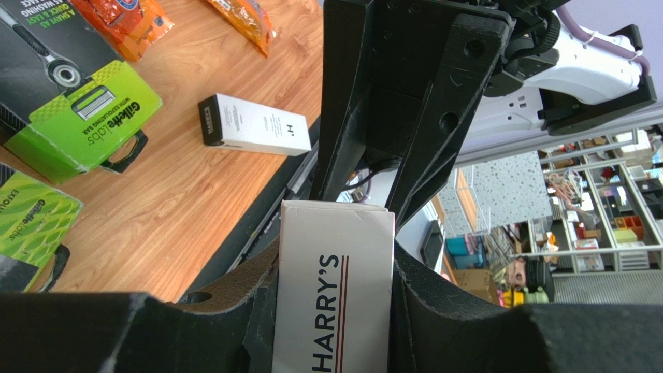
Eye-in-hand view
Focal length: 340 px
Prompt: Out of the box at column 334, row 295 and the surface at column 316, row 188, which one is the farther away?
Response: The surface at column 316, row 188.

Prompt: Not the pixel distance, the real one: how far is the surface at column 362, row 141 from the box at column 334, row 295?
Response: Around 13 cm.

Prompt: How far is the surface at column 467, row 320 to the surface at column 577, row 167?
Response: Around 524 cm.

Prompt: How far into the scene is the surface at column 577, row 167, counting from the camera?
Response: Around 428 cm.

